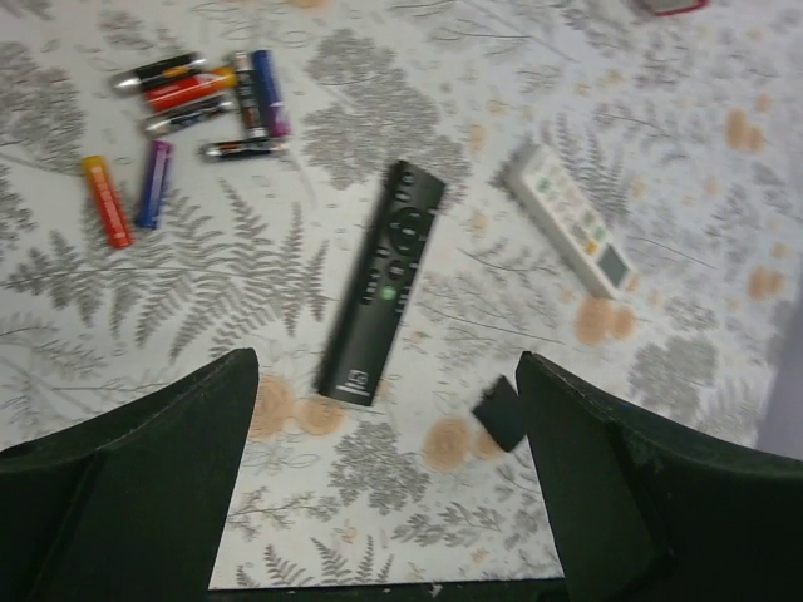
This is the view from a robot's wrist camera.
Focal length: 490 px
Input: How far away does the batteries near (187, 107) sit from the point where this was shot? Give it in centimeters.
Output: It's roughly 24.1cm from the lens.
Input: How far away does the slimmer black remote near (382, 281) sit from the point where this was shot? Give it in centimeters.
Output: It's roughly 30.0cm from the lens.
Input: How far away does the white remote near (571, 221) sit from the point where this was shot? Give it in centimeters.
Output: It's roughly 36.5cm from the lens.
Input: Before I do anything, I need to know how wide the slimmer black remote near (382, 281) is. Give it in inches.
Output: Close to 1.5in.
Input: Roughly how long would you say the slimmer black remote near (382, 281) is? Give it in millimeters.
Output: Around 150mm long.
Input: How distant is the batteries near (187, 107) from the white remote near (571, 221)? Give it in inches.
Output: My estimate is 10.5in.
